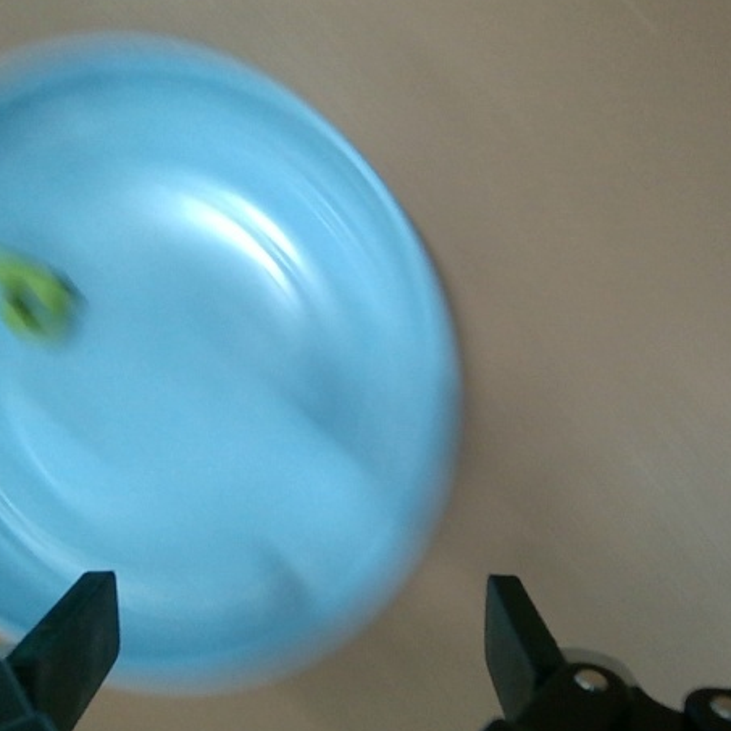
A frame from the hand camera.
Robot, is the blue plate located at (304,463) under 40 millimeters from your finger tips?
no
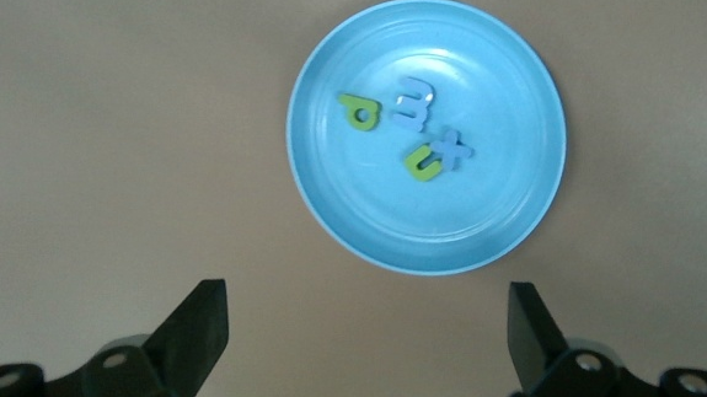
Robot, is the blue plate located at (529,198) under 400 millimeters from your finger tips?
yes
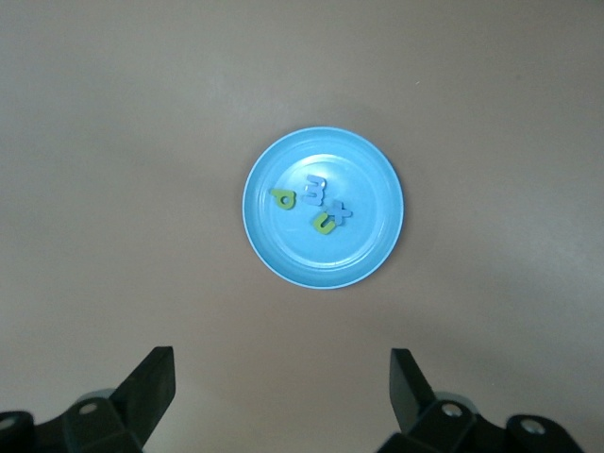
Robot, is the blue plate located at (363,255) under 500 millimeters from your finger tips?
yes
